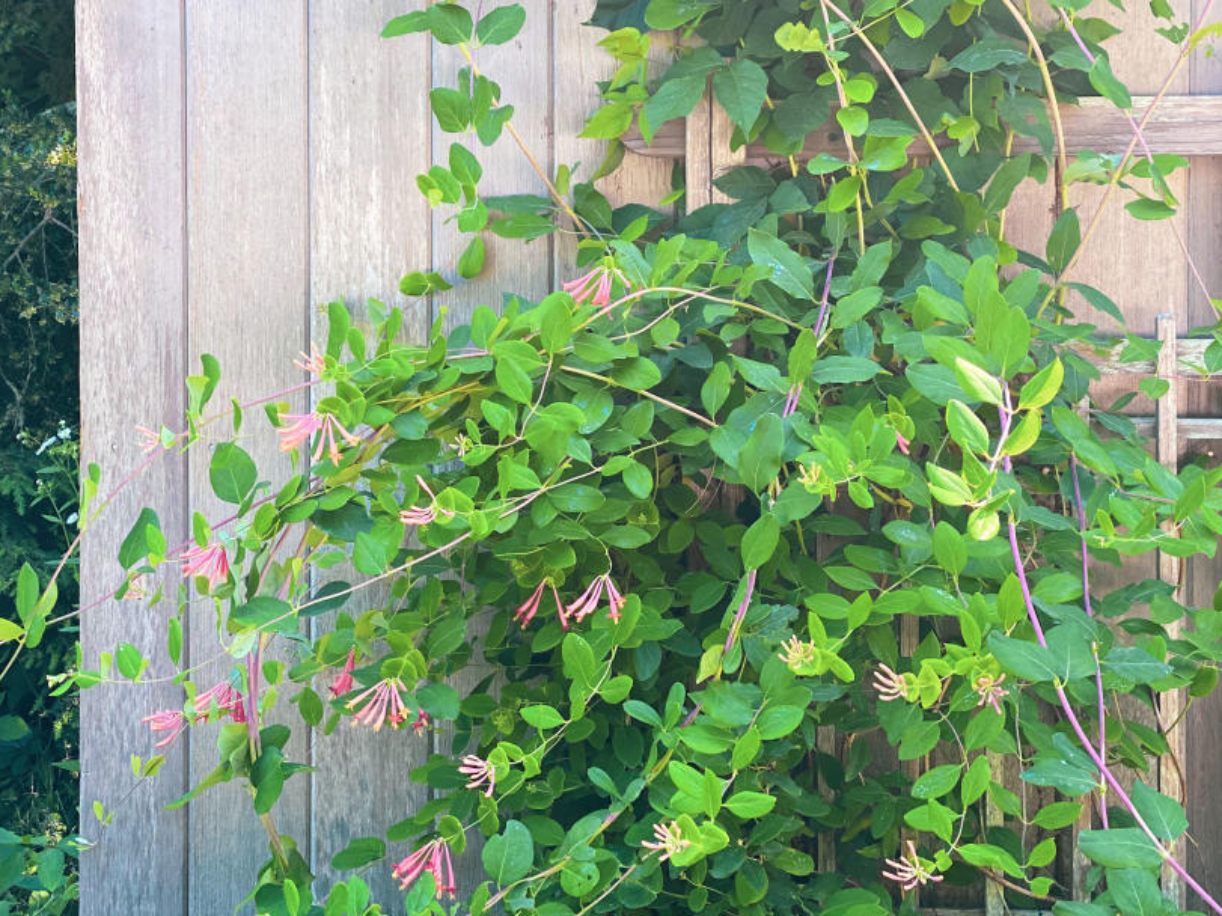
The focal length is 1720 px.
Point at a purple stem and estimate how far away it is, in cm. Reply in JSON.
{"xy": [1091, 615], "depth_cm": 158.3}
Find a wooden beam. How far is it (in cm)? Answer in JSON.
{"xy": [1079, 133], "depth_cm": 175.8}
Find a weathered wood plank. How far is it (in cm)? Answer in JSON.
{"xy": [368, 241], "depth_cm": 181.5}
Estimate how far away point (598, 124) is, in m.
1.736
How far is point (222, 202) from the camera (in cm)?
182.5
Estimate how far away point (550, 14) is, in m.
1.794
